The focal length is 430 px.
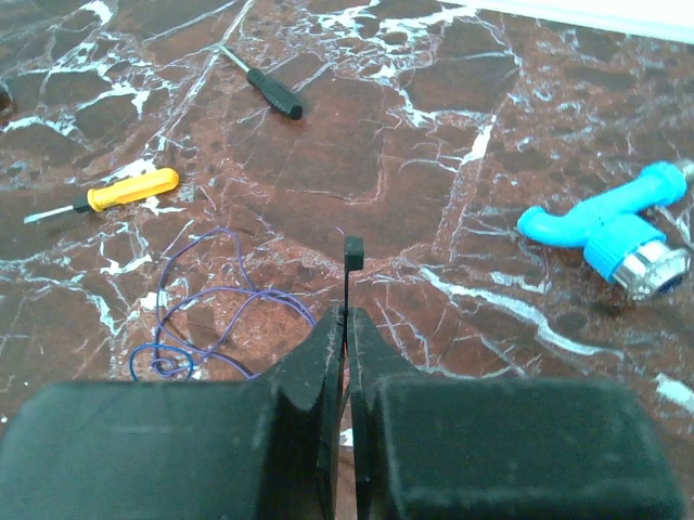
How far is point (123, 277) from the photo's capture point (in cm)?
32.1

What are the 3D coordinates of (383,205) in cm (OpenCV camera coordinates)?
(2.4, -4.2, 31.1)

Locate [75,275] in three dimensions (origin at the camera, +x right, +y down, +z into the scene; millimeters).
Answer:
(-214, 10, 329)

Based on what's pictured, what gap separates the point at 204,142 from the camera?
1.225 ft

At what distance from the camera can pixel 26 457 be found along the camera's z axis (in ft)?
0.110

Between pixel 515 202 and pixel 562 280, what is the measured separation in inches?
2.50

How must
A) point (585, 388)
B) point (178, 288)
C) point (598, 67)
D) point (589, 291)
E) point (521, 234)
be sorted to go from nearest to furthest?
point (585, 388)
point (589, 291)
point (521, 234)
point (178, 288)
point (598, 67)

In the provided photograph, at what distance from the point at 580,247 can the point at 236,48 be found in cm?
37.1

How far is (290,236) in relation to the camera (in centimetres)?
31.2

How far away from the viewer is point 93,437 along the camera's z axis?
34 millimetres

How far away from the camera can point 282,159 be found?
34.8 cm

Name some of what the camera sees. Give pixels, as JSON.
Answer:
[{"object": "thin black zip tie", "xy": [351, 254]}]

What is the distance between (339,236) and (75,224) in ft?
0.753

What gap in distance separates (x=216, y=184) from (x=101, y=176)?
4.58 inches

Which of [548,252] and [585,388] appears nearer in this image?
[585,388]

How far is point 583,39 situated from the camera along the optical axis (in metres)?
0.352

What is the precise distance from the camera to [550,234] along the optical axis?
0.852 ft

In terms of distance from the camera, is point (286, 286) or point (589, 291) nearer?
point (589, 291)
